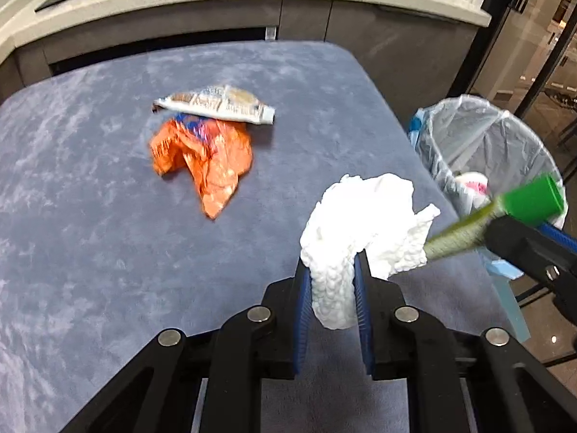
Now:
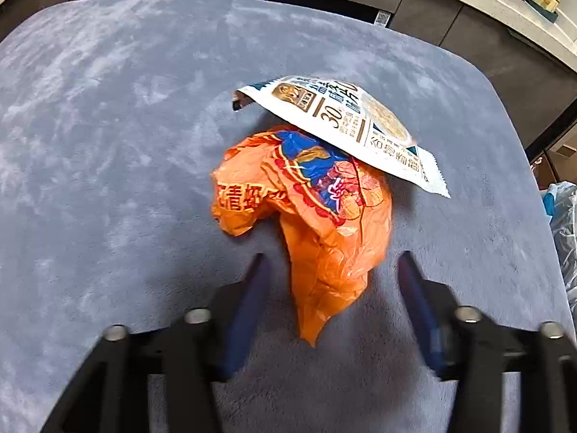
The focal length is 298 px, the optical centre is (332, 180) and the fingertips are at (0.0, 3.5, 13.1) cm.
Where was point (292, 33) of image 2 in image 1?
[191, 66]
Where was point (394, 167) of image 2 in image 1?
[239, 117]
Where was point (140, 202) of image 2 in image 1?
[117, 179]
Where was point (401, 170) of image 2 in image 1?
[243, 117]
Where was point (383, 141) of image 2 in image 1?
[233, 106]
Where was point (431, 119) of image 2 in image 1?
[287, 91]
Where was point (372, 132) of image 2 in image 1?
[226, 104]
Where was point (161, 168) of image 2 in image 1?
[125, 160]
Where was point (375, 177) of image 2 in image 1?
[230, 125]
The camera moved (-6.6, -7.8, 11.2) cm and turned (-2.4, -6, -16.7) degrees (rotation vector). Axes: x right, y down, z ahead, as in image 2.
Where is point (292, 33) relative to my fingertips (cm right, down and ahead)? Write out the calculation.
Same point in image 1: (191, 66)
Lens distortion: too large to triangulate
Depth by eye ≈ 25.6 cm
Right of the camera ≈ -3.7 cm
Down from the camera ≈ -13.9 cm
From the fingertips = (right, down, depth) − fingertips = (-3.7, -13.9, 25.6) − (0.0, 3.5, 13.1) = (-3.7, -17.4, 12.5) cm
Would the fingertips close on that exact spot? no
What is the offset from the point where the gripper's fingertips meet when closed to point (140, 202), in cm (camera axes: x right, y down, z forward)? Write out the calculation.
Same point in image 1: (117, 179)
Lens distortion: too large to triangulate
Depth by eye ≈ 13.7 cm
Right of the camera ≈ -10.4 cm
Down from the camera ≈ 1.2 cm
From the fingertips = (right, down, depth) − fingertips = (-10.4, 1.2, 13.7) − (0.0, 3.5, 13.1) = (-10.4, -2.3, 0.6) cm
Would the fingertips close on that exact spot? no
